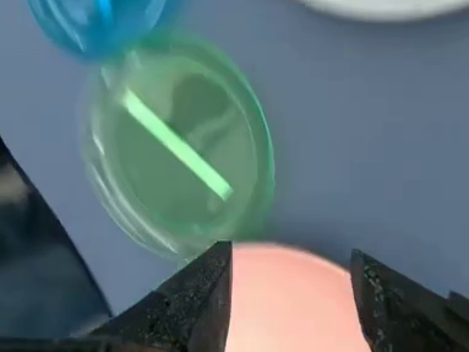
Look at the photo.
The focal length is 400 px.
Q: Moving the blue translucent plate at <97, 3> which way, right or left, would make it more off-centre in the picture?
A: left
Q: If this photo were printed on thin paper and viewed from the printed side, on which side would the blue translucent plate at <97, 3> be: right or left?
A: left
